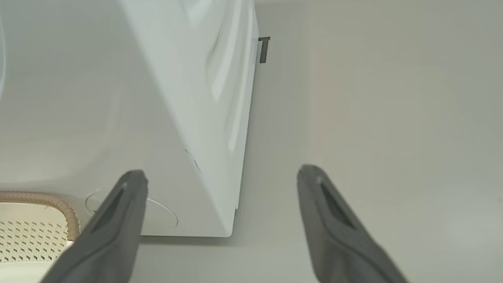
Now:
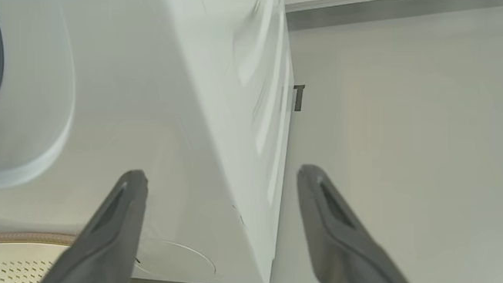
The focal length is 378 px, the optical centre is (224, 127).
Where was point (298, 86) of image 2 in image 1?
[263, 38]
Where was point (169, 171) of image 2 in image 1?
[117, 118]
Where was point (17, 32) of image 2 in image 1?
out of view
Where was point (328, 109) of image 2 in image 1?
[293, 59]
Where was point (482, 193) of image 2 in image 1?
[441, 135]
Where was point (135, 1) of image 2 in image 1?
out of view
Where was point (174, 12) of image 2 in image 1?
out of view
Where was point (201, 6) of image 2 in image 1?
out of view
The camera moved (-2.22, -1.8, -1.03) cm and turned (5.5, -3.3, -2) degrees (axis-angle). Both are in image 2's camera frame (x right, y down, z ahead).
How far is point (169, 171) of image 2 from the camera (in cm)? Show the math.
Match in image 1: (117, 118)
Lens distortion: small
With the camera's turn undone = (117, 118) rotated by (-5.5, 3.3, 2) degrees = (140, 151)
Parallax in x = 140 - 169 = -29 px
Pixels from centre = 140 - 224 = -84 px
Depth = (focal length * move right - pixels from centre * move ahead) / parallax = (378 * (-2.22) - (-84) * (-1.03)) / (-29) = (-839.16 - 86.52) / (-29) = -925.68 / (-29) = 31.9 cm
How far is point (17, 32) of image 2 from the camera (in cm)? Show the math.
Match in image 1: out of view, so can't triangulate
Depth ~ 27.1 cm
